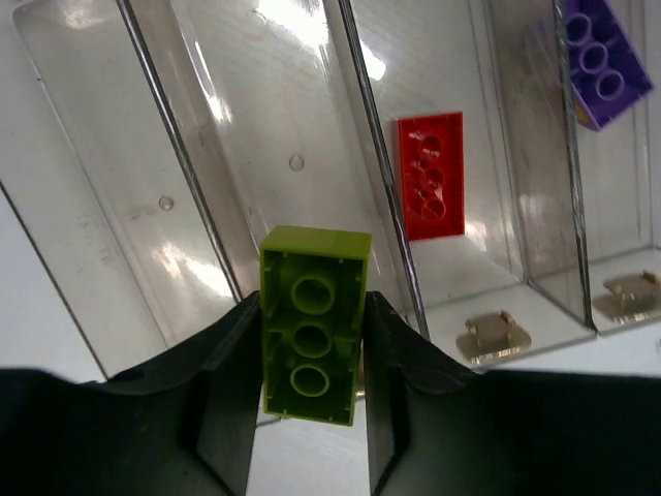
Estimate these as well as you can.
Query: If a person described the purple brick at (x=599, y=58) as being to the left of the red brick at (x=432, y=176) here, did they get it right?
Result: no
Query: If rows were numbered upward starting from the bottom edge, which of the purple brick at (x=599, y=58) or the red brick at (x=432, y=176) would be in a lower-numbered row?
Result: the red brick
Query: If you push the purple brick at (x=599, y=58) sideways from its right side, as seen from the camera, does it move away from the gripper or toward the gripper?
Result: toward the gripper
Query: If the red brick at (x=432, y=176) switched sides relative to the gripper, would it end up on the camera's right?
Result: no
